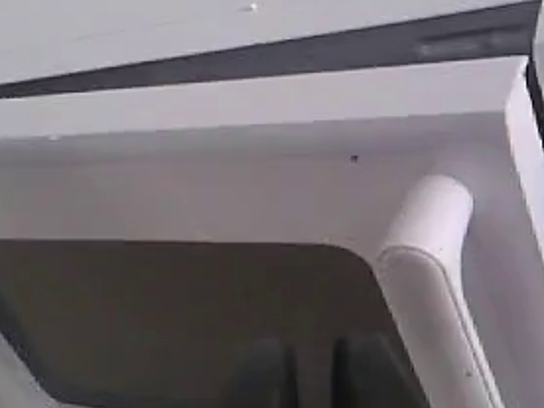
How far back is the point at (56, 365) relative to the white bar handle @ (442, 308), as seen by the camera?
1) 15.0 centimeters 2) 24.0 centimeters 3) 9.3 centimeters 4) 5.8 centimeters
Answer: 2) 24.0 centimeters
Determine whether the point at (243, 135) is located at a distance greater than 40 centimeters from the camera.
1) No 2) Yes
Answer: 1) No
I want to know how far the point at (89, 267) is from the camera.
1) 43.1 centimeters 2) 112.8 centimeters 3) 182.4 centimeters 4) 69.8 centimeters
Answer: 1) 43.1 centimeters
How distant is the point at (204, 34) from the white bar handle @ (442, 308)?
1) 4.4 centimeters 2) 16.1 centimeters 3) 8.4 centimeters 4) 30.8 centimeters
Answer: 2) 16.1 centimeters
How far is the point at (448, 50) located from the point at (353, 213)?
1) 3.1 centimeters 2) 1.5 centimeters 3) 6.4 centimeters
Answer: 3) 6.4 centimeters
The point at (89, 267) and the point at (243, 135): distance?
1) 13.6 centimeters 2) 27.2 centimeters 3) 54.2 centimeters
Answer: 1) 13.6 centimeters
